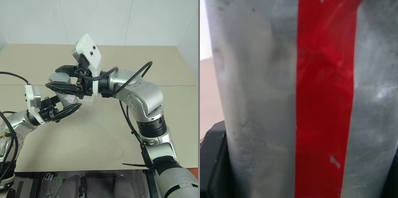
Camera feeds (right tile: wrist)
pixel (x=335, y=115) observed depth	6 centimetres
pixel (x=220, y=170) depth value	6 centimetres
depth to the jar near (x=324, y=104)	6 centimetres
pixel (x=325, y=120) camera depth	6 centimetres
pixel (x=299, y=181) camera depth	6 centimetres
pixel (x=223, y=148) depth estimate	7 centimetres
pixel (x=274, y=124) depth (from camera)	6 centimetres
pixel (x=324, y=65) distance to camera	6 centimetres
